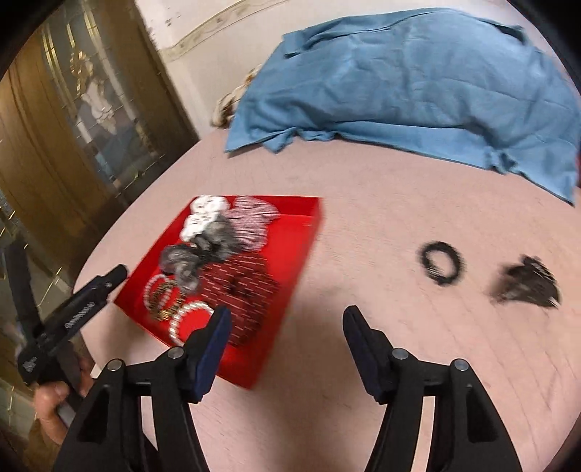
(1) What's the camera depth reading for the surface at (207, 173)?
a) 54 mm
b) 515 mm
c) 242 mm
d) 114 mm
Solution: b) 515 mm
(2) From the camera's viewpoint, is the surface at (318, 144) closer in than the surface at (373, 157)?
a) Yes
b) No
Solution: b) No
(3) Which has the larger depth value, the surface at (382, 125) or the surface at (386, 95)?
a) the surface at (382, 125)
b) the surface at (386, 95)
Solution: a) the surface at (382, 125)
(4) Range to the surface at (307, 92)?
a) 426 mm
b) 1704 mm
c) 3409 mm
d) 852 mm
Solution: a) 426 mm
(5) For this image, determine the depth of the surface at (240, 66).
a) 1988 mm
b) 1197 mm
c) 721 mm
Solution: c) 721 mm
